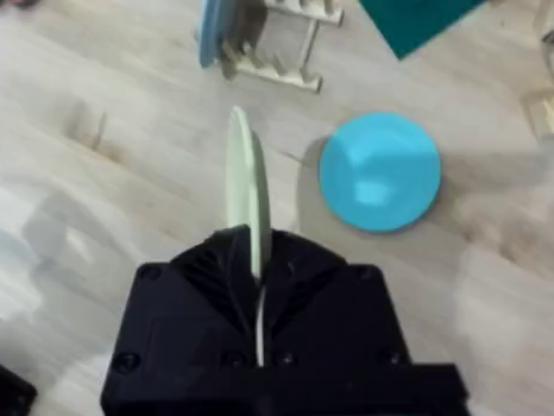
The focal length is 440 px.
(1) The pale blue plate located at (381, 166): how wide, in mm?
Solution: 114 millimeters.
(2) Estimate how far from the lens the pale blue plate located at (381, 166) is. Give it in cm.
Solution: 42.7 centimeters.
